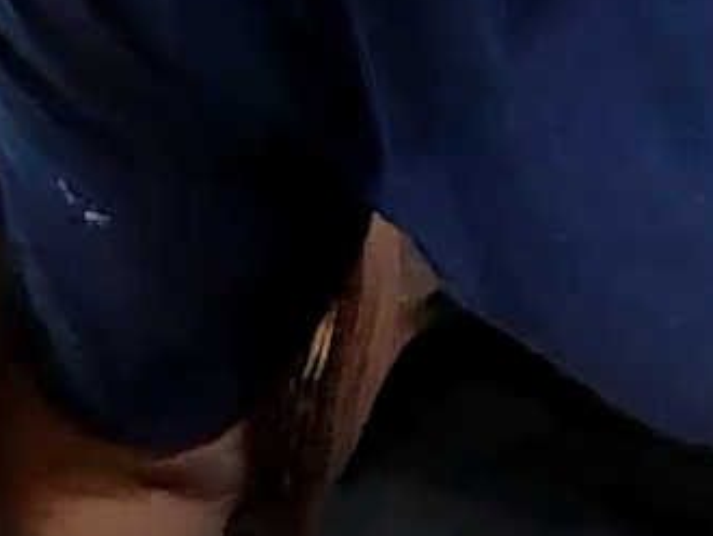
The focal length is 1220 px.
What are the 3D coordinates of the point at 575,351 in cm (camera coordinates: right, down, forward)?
(4.9, 1.9, 26.9)

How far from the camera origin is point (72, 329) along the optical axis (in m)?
0.366

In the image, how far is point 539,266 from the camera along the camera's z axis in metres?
0.250

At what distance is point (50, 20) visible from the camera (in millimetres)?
261

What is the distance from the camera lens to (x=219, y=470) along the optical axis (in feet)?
1.447

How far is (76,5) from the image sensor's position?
25.5cm

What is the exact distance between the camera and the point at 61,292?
1.173ft

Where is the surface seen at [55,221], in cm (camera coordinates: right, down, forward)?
(-8.1, -1.2, 33.7)

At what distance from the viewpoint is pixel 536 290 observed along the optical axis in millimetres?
256

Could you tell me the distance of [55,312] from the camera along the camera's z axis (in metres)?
0.367

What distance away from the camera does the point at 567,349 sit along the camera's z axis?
0.891 feet
